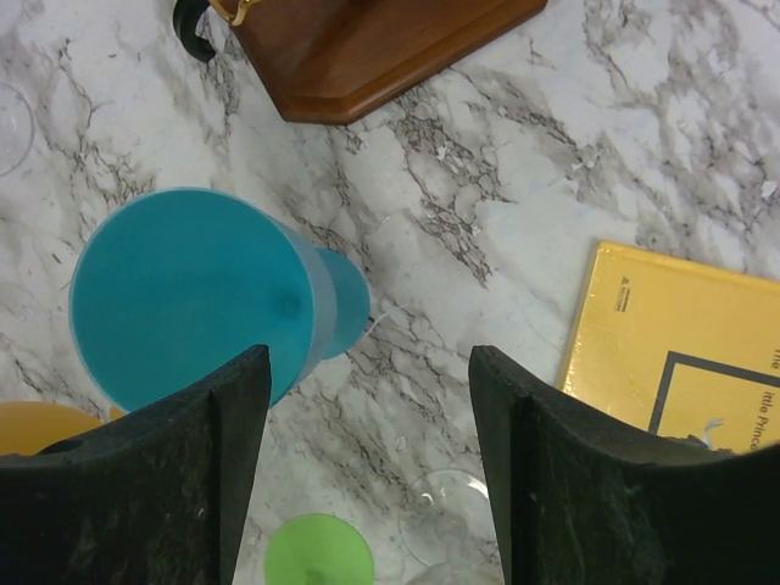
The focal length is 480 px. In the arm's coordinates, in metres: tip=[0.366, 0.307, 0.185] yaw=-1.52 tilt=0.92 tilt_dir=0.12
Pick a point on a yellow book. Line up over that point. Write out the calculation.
Yellow book: pixel (683, 354)
Going straight down, the gripper lands at: (400, 332)
Gap right in the picture ~ 0.171 m
Gap up in the picture ~ -0.013 m
Picture right, in the arm's axes = (cos(yaw), sin(yaw)) = (cos(-1.52), sin(-1.52)) = (0.051, -0.999)
Picture up, in the arm's axes = (-sin(yaw), cos(yaw)) = (0.999, 0.051)
Move = gap right * picture right + gap up * picture up = 0.171 * (0.051, -0.999) + (-0.013) * (0.999, 0.051) = (-0.004, -0.171) m
Target = tip + move = (0.366, 0.307) + (-0.004, -0.171) = (0.362, 0.136) m
Length of the move = sqrt((-0.004)**2 + (-0.171)**2) = 0.171 m
Lined up before moving (within 0.02 m)? 0.171 >= 0.02, so no
